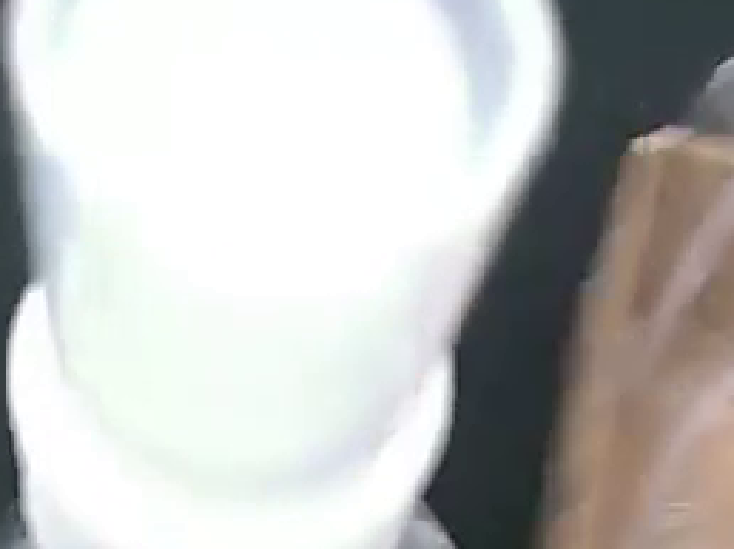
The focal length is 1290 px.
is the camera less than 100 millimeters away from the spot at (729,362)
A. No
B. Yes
A
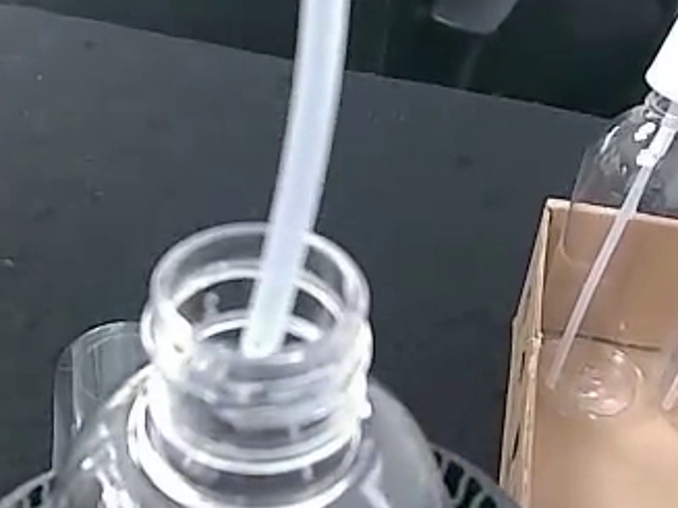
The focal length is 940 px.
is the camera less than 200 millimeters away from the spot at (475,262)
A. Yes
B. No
B
